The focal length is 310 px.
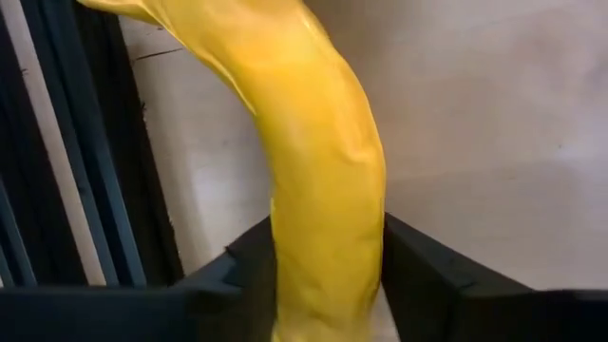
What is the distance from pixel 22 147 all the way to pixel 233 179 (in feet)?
0.32

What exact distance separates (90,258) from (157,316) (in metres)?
0.14

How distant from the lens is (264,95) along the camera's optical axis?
7.6cm

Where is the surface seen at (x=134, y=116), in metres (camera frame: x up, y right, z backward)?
(0.024, -0.071, -0.126)

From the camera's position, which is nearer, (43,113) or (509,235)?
(509,235)

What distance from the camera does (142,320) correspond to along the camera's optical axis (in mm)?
35

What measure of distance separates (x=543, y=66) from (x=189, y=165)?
0.14 m

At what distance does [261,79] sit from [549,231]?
0.11 meters

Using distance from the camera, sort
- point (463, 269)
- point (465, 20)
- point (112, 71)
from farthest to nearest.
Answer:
point (112, 71)
point (465, 20)
point (463, 269)

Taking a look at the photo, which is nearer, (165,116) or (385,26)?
(385,26)

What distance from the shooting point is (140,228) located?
0.13 meters

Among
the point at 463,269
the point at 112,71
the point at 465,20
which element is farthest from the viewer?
the point at 112,71

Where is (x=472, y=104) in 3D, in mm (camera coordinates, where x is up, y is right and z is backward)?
(23, 57, -105)

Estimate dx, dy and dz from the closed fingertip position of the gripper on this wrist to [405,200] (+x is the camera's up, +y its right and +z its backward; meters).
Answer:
(0.009, 0.027, -0.005)

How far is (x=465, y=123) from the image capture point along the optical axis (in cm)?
10.6

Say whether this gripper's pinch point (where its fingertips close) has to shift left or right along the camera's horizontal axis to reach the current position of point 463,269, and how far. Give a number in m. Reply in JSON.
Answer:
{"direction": "right", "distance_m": 0.024}

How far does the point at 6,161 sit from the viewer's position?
0.432 feet

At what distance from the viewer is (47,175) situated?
0.459ft

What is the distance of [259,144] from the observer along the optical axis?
0.399 feet

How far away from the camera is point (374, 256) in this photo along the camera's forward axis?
85mm

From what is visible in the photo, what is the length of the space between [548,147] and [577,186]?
1.7 cm

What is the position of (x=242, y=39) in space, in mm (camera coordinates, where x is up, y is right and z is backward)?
(32, -15, -74)

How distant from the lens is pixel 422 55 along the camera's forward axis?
0.10 meters

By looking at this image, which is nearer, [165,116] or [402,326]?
[402,326]

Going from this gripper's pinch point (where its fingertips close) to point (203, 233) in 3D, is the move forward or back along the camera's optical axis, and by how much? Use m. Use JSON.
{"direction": "forward", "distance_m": 0.026}

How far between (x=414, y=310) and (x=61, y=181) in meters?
0.16

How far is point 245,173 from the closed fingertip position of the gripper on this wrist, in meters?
0.04
